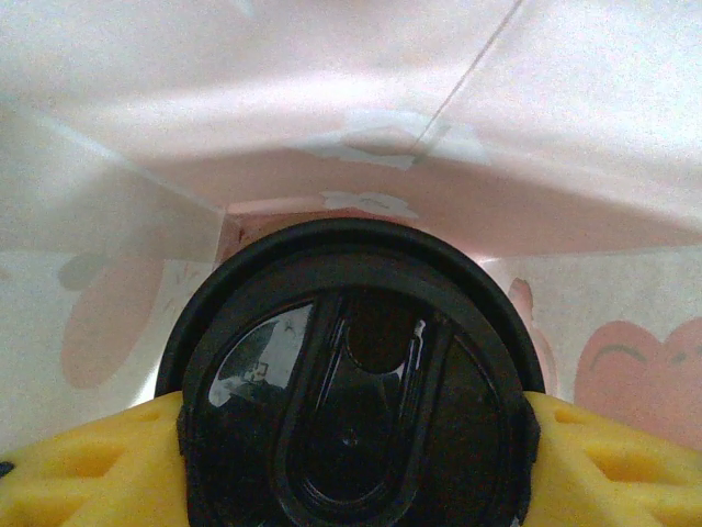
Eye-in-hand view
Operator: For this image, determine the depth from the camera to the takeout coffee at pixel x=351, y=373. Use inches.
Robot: 3.3 inches
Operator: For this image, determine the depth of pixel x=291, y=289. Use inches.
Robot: 3.2 inches
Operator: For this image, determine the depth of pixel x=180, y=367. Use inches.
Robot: 3.6 inches
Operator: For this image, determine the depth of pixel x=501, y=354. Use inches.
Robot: 3.2 inches
